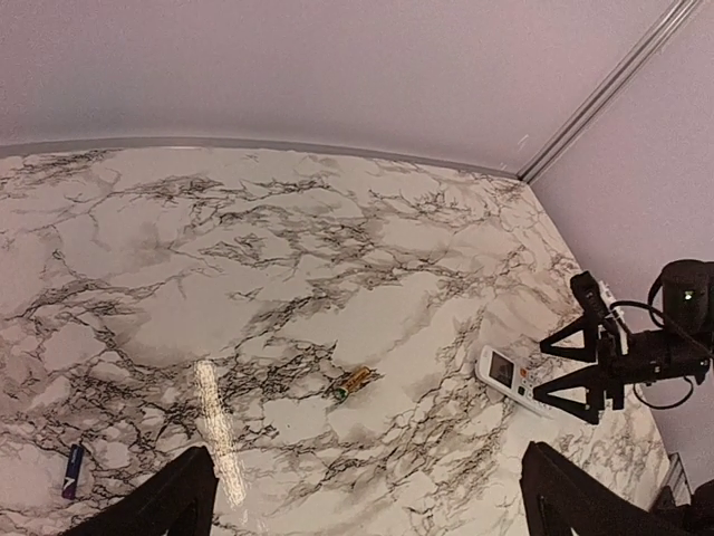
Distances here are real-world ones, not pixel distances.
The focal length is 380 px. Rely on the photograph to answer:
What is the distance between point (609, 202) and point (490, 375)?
0.537 metres

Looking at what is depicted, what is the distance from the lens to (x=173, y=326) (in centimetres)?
30.1

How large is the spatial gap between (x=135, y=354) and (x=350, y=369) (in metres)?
0.199

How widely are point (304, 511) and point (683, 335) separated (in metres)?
0.391

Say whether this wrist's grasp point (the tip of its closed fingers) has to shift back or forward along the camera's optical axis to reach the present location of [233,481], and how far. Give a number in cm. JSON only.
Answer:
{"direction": "forward", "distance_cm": 16.1}

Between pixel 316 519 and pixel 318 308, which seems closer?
pixel 316 519

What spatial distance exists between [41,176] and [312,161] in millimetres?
352

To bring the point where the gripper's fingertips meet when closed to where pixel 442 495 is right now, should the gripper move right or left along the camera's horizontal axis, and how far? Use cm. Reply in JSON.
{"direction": "right", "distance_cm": 7.6}

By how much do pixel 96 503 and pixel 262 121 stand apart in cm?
48.1

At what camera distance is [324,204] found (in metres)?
0.462

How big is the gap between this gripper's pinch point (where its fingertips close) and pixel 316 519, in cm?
22.8

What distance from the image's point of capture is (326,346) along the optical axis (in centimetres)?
35.9

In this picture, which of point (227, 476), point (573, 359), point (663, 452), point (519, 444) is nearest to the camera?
point (227, 476)

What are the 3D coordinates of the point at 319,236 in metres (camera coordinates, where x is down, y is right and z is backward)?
(-0.046, -0.051, -0.431)

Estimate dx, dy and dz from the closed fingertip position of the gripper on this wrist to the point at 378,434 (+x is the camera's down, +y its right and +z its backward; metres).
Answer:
(0.095, 0.013, -0.237)

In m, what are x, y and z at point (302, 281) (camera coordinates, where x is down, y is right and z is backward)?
(0.006, -0.063, -0.388)

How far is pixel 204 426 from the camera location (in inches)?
10.58

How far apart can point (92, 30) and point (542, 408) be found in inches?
27.47

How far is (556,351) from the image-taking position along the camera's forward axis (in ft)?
1.428

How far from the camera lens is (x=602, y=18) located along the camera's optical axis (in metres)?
0.463

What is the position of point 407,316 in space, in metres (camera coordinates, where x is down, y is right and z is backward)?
(0.046, 0.050, -0.424)

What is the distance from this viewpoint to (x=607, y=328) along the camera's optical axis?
0.349 m

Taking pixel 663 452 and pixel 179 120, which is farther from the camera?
pixel 663 452

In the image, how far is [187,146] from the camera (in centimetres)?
41.8

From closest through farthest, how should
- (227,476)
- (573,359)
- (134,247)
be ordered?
(227,476)
(134,247)
(573,359)

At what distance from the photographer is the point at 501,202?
2.236ft

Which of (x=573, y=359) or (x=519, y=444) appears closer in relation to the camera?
(x=519, y=444)
